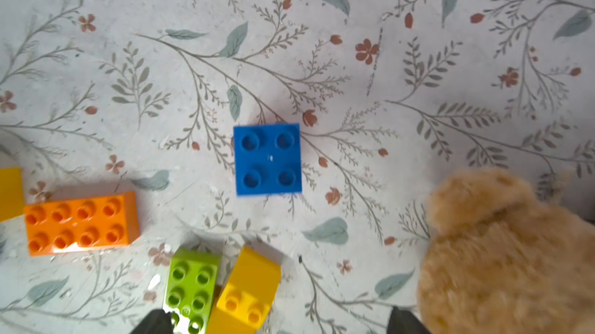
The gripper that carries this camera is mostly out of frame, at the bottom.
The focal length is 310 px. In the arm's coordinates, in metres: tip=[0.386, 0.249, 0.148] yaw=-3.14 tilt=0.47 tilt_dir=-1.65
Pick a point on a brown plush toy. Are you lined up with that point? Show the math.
Brown plush toy: pixel (561, 303)
Spot straight below the gripper: (274, 228)
Offset right in the image ≈ 0.132 m
Offset up in the image ≈ -0.013 m
Image right, in the arm's axes = (cos(yaw), sin(yaw)) = (cos(-3.14), sin(-3.14)) = (-1.000, -0.002)
Image up, in the arm's axes = (-sin(yaw), cos(yaw)) = (0.002, -1.000)
Move = offset right * image right + offset up * image up = 0.132 * (-1.000, -0.002) + (-0.013) * (0.002, -1.000) = (-0.132, 0.013) m
Target = tip + move = (0.386, 0.249) + (-0.132, 0.013) = (0.254, 0.262) m
Distance to move = sqrt((-0.132)^2 + 0.013^2) = 0.133 m
Lined up (within 0.02 m)? 0.133 >= 0.02, so no
